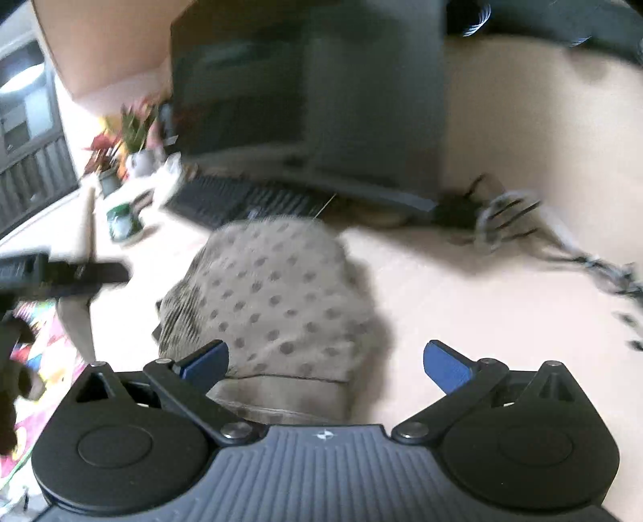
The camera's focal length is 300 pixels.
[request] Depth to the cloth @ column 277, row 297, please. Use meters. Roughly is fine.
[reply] 0.25
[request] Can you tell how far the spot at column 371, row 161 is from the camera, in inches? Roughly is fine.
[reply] 12
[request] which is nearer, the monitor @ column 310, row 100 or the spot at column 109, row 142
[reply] monitor @ column 310, row 100
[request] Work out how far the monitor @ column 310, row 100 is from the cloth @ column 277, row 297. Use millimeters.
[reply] 239
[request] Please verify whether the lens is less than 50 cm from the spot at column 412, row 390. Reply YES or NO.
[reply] YES
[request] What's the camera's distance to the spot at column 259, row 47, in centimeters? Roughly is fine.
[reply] 33
